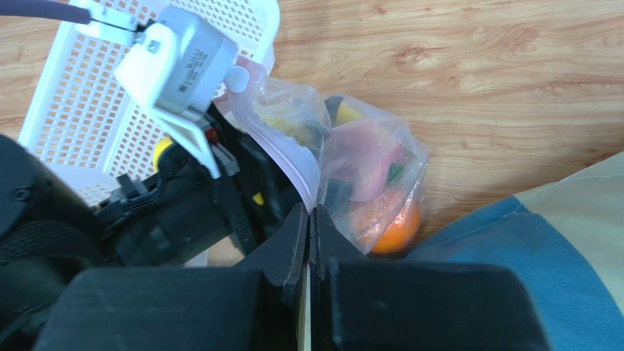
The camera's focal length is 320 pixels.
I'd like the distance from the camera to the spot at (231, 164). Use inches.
6.5 inches
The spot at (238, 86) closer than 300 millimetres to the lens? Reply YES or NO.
YES
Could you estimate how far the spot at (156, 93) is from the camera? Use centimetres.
13.5 centimetres
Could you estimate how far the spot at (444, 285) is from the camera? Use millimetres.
33 millimetres
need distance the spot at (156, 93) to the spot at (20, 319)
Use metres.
0.112 metres
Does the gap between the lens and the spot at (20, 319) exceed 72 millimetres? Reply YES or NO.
YES
